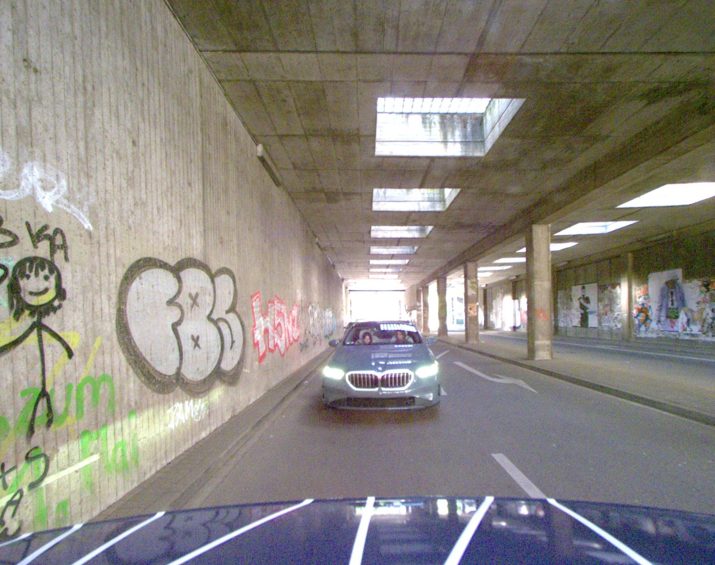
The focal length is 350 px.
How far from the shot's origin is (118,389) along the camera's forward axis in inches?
117

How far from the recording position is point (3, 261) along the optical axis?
2166 mm

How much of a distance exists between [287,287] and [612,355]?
12.2 meters

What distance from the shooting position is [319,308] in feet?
50.7

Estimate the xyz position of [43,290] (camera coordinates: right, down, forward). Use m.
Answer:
(-2.08, 0.07, 2.42)

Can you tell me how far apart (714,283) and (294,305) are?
51.9 ft

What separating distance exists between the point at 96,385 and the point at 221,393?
2.38 metres

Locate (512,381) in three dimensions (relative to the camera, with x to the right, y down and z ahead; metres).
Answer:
(3.81, 2.43, 8.23)

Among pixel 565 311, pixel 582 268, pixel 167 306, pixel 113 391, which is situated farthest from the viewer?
pixel 565 311

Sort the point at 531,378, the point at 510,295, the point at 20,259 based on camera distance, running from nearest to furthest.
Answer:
the point at 20,259 → the point at 531,378 → the point at 510,295

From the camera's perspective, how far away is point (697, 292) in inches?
539

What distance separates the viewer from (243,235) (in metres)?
6.29

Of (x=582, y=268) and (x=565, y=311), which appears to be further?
(x=565, y=311)

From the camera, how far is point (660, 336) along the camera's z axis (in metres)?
15.3

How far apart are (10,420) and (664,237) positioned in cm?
2042

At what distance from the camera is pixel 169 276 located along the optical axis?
392 centimetres

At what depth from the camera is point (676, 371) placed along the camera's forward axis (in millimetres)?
8885

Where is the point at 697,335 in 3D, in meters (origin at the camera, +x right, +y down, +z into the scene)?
(13.82, 2.14, 13.50)

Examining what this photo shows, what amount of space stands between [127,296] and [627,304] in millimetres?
21127

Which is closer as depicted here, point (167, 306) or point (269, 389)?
point (167, 306)

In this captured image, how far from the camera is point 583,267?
2143cm

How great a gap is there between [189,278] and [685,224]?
56.5ft

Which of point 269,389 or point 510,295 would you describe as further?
point 510,295
